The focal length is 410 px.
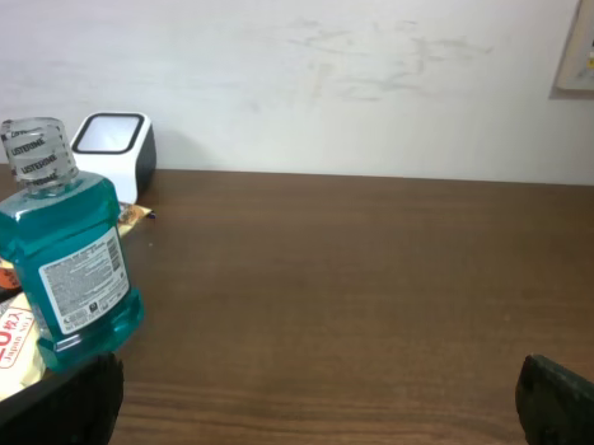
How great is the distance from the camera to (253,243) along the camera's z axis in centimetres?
46.5

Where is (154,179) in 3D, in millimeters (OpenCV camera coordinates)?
(-206, -62, 611)

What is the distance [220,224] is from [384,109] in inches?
11.28

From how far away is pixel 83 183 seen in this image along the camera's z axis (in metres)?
0.272

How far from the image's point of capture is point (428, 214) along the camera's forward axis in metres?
0.528

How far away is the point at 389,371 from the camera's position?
307 mm

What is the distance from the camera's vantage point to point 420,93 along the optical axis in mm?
574

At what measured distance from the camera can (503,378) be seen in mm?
302

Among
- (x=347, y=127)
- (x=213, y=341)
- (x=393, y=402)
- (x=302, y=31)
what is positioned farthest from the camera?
(x=347, y=127)

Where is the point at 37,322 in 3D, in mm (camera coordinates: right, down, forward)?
(-172, 66, 282)

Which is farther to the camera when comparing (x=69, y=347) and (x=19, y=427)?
(x=69, y=347)

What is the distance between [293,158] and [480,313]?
0.366 metres

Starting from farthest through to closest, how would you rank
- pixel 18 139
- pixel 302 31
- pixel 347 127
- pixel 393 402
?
pixel 347 127 > pixel 302 31 > pixel 393 402 > pixel 18 139

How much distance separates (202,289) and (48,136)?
19.4 cm

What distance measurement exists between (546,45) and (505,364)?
1.465 feet

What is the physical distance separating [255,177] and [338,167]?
0.129 meters

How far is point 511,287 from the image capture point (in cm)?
39.6

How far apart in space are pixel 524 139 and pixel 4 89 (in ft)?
2.488

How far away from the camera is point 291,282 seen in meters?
0.402

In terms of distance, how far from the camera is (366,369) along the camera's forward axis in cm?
31.0

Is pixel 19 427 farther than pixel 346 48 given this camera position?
No

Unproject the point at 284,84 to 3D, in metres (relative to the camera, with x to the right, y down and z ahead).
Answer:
(-0.017, -0.193, 0.577)
